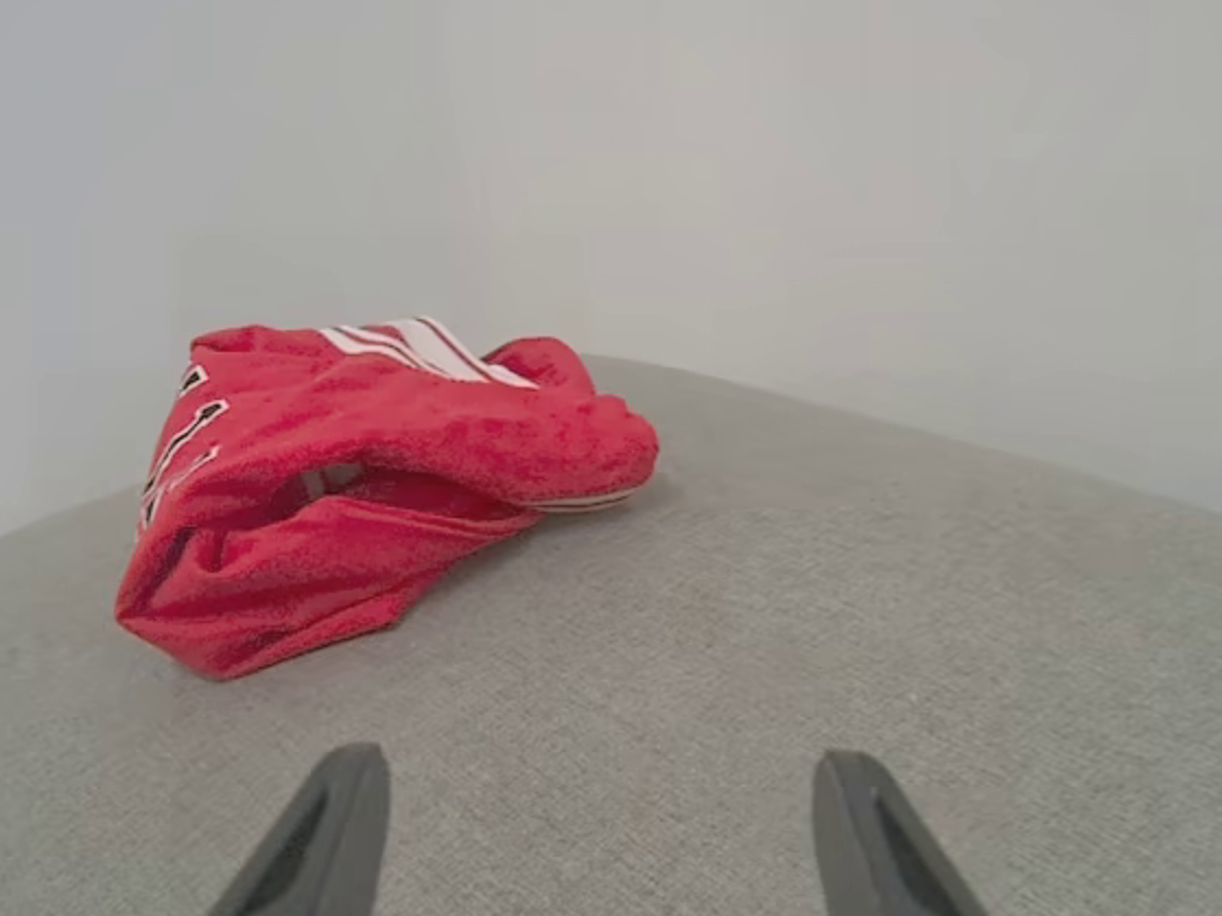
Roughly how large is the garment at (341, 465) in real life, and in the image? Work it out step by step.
Physical span: about 16.9 cm
Edge pixels: (139, 533), (591, 382)
Span in the image = sqrt((591 - 139)^2 + (533 - 382)^2) = 477 px
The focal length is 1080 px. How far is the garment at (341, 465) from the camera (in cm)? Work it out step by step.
Distance = focal length * physical span / span in the image = 1080 * 16.9 / 477 = 38.3 cm
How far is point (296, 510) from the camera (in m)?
0.363
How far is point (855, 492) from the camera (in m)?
0.406
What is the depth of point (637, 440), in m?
0.397
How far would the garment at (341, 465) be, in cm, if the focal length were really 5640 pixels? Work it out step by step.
Distance = focal length * physical span / span in the image = 5640 * 16.9 / 477 = 199.8 cm
